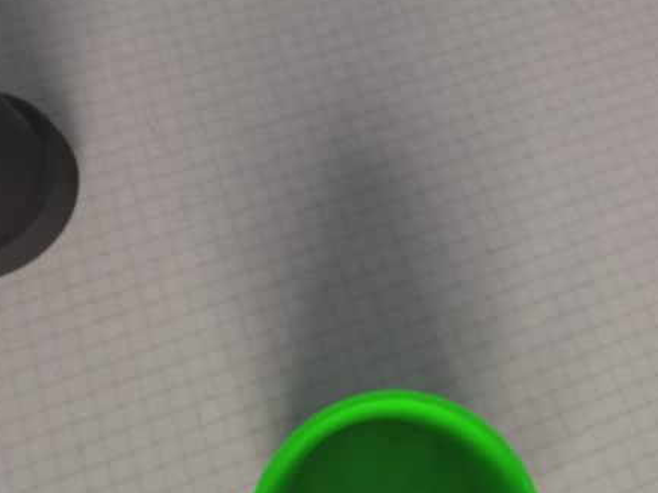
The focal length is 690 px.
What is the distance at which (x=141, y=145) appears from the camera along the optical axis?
350 mm

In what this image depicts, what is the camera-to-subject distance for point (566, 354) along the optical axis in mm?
312

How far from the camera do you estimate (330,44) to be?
36.5 cm

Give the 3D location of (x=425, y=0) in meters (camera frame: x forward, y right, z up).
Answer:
(0.372, 0.053, 0.135)

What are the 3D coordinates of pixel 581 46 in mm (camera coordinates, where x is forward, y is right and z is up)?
(361, 137, 109)

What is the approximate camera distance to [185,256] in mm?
332

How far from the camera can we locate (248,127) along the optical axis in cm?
35.2

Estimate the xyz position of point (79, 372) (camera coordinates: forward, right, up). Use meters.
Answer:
(0.317, -0.109, -0.055)

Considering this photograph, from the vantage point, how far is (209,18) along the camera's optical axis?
372 mm

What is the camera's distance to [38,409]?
31.3 cm

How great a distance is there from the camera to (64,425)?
12.23 inches

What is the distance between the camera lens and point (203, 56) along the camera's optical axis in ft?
1.197

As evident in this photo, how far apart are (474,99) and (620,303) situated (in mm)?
126
